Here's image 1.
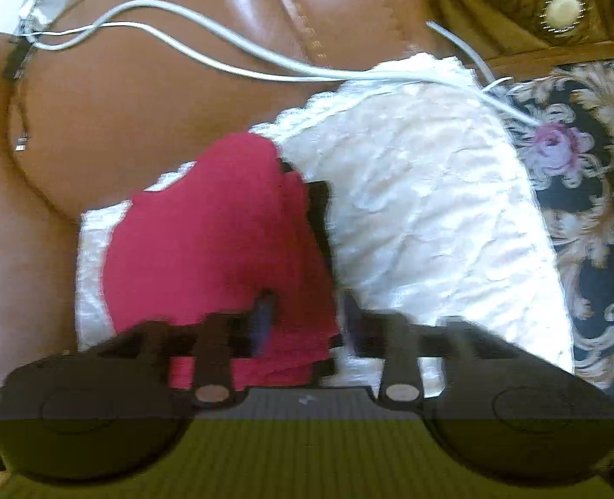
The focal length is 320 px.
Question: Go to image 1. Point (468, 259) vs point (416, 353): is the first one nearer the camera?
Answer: No

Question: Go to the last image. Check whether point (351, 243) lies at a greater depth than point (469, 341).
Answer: Yes

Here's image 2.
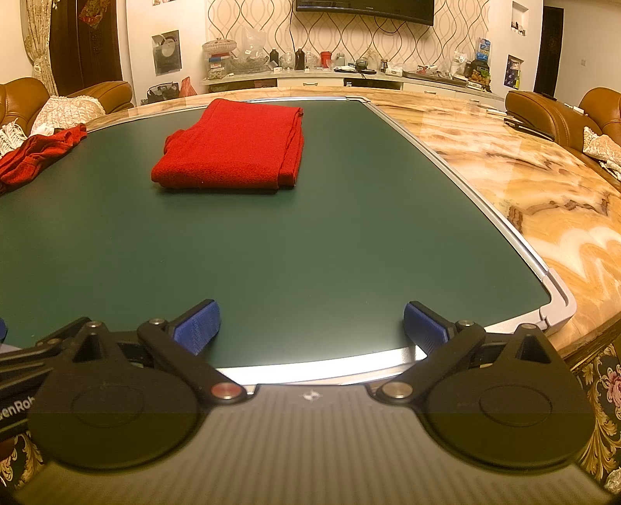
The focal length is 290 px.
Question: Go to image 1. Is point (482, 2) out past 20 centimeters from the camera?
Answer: Yes

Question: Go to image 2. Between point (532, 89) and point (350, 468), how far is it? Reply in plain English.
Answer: Approximately 304.9 centimeters.

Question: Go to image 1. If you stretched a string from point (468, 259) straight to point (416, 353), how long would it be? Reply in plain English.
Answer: They're about 11.1 centimeters apart.

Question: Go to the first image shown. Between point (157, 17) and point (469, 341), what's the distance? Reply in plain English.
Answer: Straight line: 30.6 centimeters.

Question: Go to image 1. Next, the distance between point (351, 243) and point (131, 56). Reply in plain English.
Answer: Around 25.7 centimeters.

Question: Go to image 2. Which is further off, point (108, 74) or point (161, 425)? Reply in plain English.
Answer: Point (108, 74) lies farther out.

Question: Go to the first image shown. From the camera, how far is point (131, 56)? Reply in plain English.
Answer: It's roughly 22.8 centimeters from the lens.

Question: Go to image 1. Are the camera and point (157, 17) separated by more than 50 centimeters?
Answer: No

